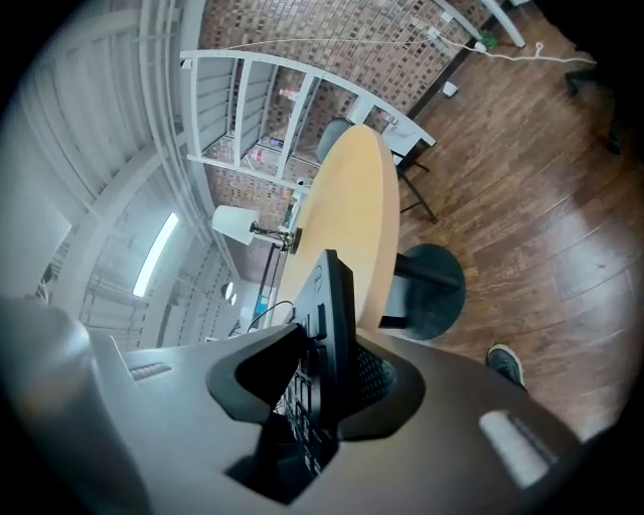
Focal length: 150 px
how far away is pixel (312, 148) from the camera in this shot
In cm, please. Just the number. 156.9
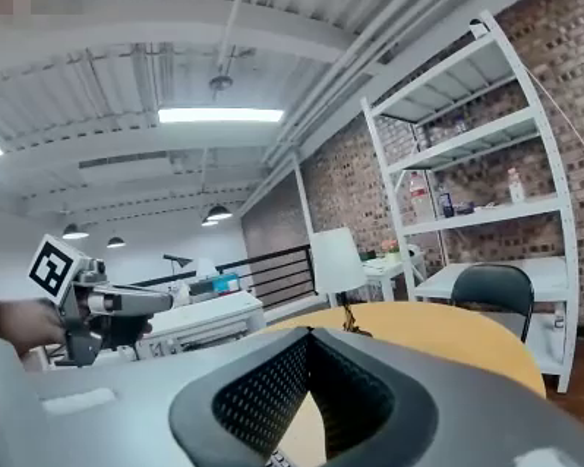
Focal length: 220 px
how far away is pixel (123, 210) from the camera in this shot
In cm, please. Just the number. 458.5
